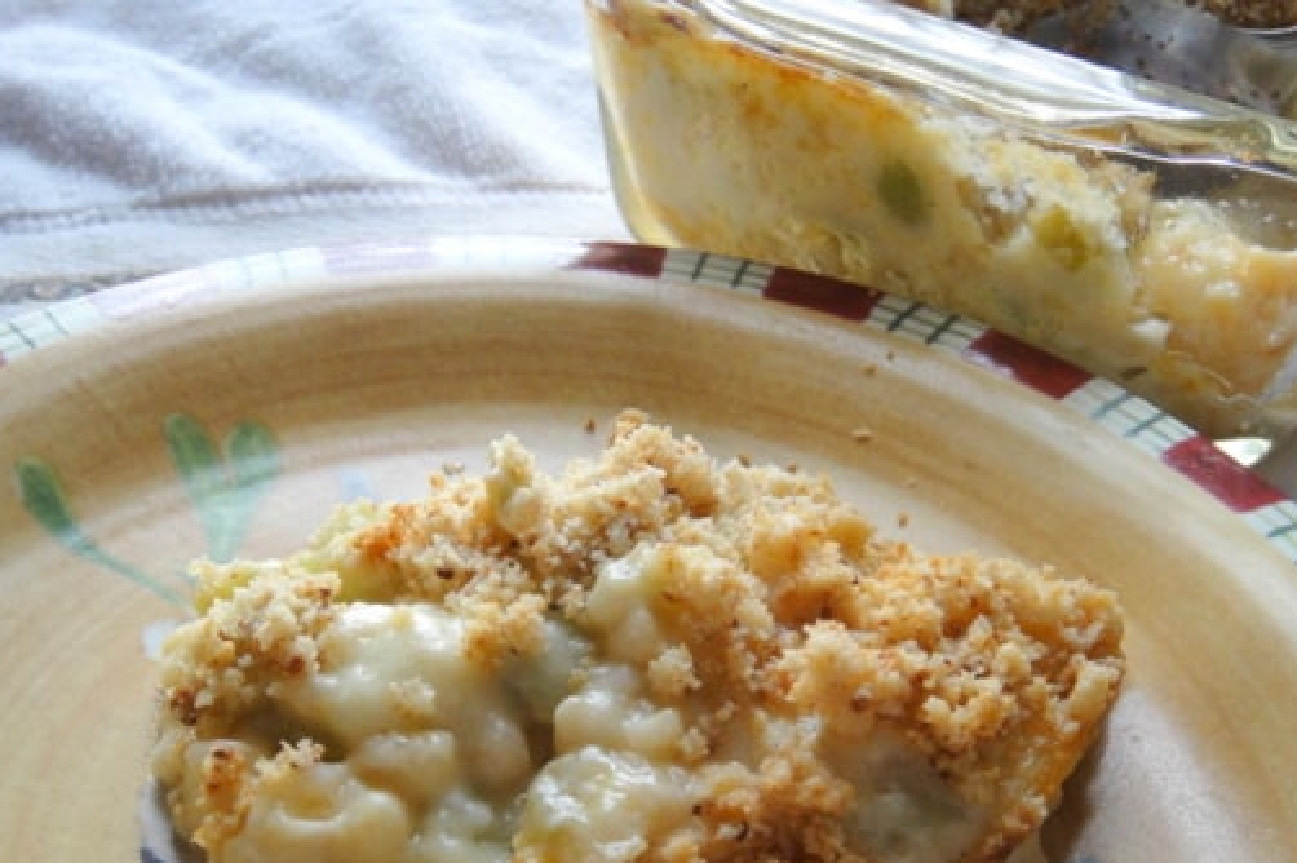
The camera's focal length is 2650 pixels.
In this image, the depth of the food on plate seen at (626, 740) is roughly 34.9 centimetres.
